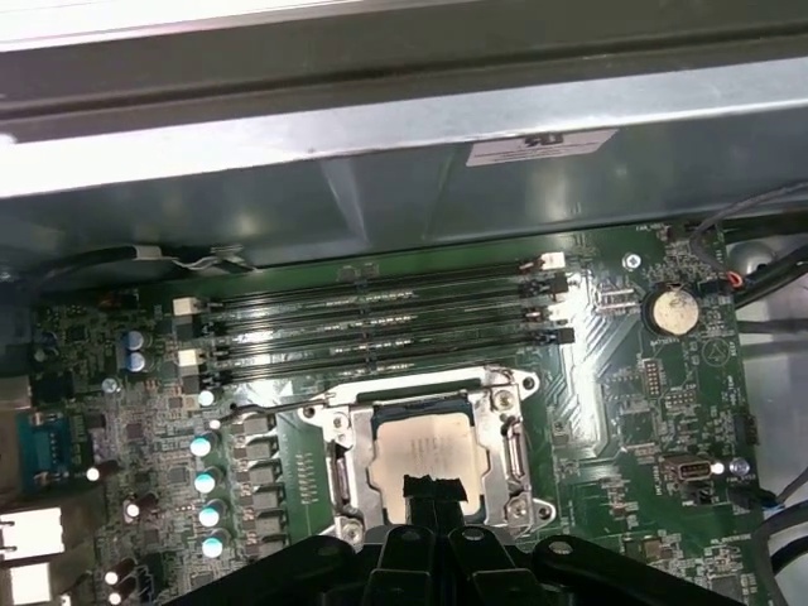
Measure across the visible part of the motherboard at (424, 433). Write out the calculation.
Actual span ≈ 31.0 cm
Edges: (20, 461), (749, 411)
Apparent span = sqrt((749 - 20)^2 + (461 - 411)^2) = 731 px
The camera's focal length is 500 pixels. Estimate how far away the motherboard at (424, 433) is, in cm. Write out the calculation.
Distance = focal length * actual span / apparent span = 500 * 31.0 / 731 = 21.2 cm
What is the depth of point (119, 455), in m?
0.213
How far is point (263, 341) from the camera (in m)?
0.215
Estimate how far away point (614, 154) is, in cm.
12.0
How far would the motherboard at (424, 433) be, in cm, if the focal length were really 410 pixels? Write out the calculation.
Distance = focal length * actual span / apparent span = 410 * 31.0 / 731 = 17.4 cm
